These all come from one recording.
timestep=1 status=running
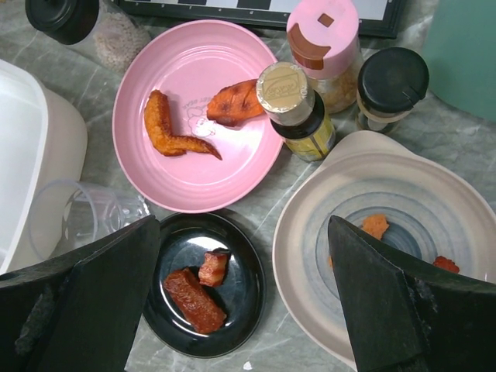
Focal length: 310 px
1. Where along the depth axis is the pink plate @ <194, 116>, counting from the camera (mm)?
335
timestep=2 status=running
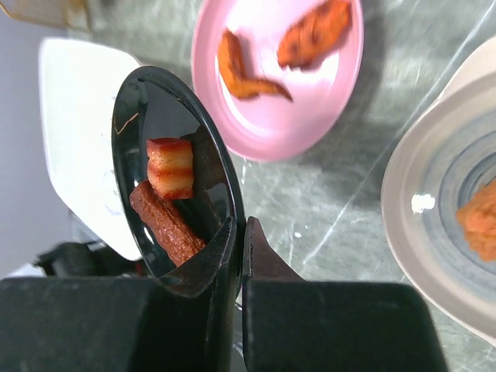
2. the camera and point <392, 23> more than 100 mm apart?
Yes
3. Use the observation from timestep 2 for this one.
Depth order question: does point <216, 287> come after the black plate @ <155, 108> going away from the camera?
No
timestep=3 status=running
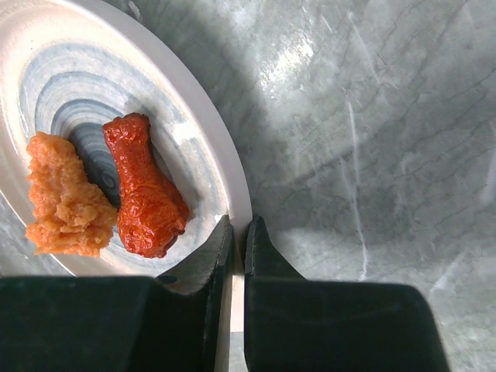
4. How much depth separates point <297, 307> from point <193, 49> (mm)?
95
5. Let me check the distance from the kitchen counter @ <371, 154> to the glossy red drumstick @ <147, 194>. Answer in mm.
95
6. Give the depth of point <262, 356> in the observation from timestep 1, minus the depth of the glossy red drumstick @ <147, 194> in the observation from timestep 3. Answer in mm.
172
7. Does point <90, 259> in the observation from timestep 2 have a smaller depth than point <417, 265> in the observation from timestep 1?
No
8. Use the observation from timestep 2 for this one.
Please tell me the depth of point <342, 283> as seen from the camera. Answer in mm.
33
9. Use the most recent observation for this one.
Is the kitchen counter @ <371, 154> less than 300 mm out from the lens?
Yes
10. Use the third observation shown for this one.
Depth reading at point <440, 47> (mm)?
90
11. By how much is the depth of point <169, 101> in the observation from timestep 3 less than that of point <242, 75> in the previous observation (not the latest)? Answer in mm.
188
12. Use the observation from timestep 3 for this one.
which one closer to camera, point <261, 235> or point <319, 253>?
point <261, 235>
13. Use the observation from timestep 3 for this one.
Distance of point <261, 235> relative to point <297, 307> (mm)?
81
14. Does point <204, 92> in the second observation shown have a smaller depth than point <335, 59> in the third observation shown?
No
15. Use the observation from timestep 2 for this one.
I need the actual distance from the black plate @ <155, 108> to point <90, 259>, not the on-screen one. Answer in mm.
411
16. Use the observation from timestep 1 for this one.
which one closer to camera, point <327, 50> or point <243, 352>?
point <327, 50>
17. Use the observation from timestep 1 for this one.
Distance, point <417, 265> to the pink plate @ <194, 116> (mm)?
291
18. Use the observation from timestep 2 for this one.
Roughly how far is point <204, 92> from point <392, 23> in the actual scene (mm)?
200
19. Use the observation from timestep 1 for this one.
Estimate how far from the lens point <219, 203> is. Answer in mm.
301
